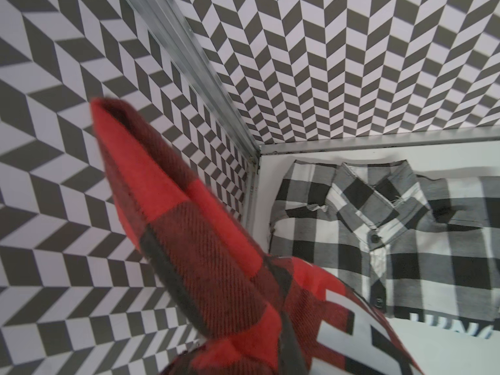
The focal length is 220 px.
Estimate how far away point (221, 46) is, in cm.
30.1
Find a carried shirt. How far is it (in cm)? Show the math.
Pixel: (431, 246)
Edges: (404, 318), (427, 177)
Size in the image = √((427 - 404)² + (318 - 177)²) = 143 px
True size ≈ 20.2 cm
Distance = focal length · true size / size in the image = 220 · 20.2 / 143 = 31.1 cm
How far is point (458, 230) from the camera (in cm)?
31.1
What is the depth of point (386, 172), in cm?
37.8
